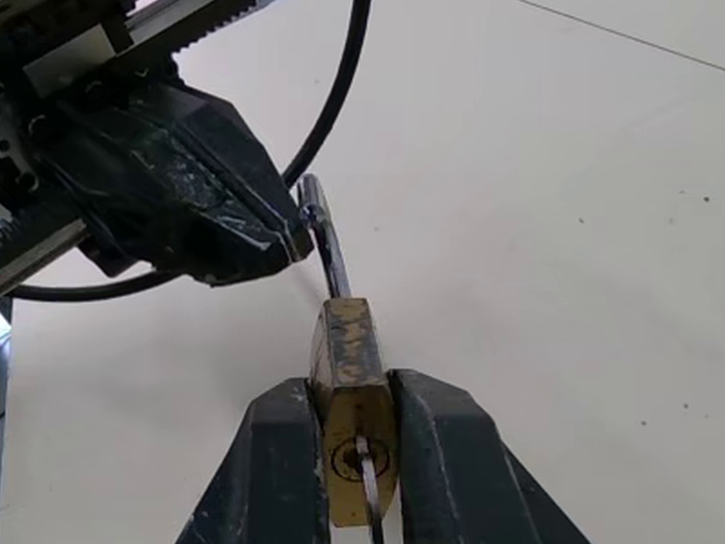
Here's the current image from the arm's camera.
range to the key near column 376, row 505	9.0 centimeters
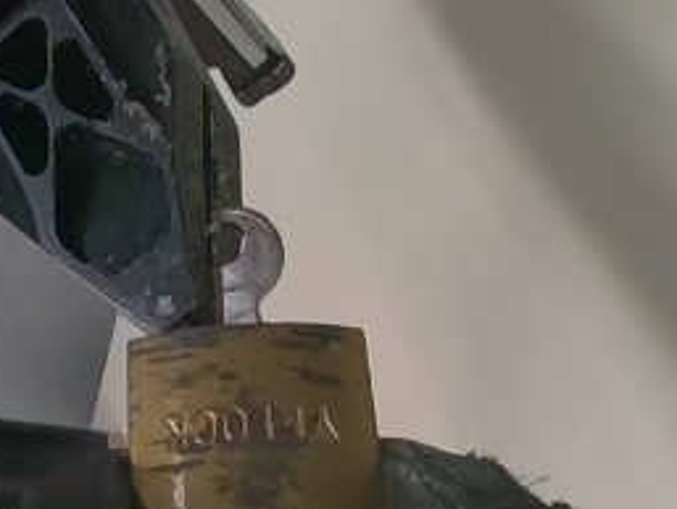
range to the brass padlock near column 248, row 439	9.6 centimeters
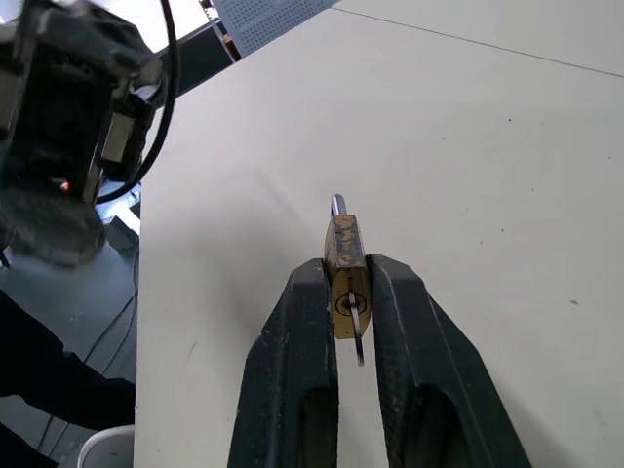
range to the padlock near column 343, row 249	9.6 centimeters
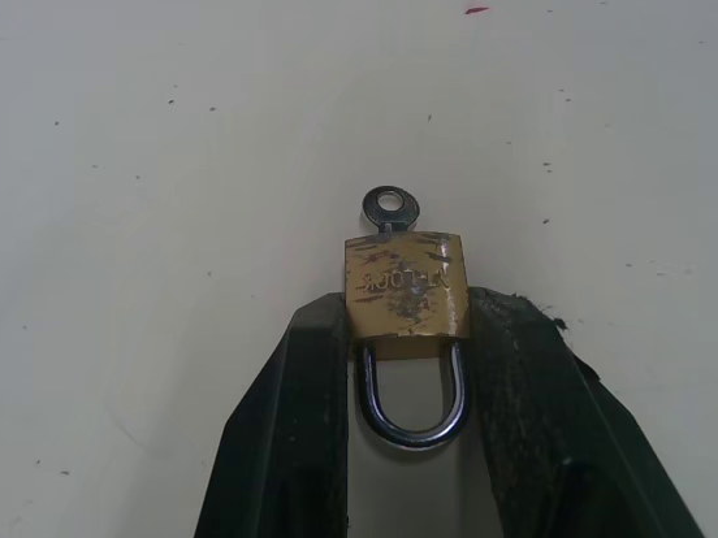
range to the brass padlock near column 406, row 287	9.4 centimeters
